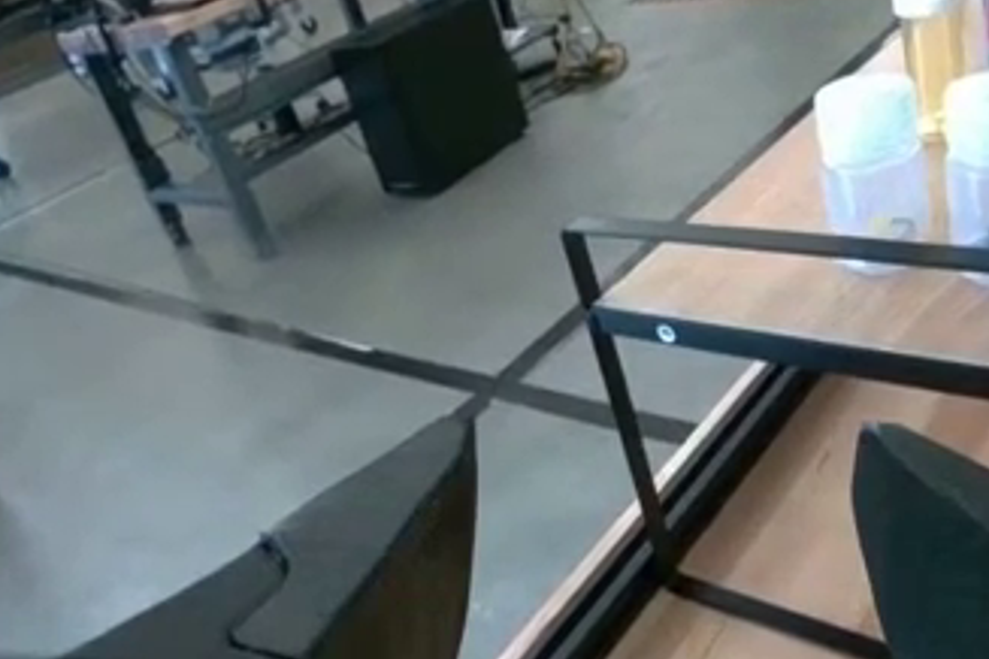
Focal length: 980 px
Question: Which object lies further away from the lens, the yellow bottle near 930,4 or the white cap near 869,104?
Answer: yellow bottle

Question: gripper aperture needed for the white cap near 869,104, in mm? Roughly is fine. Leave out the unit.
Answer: 31

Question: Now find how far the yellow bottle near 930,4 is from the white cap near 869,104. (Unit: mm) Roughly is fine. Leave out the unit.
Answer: 101

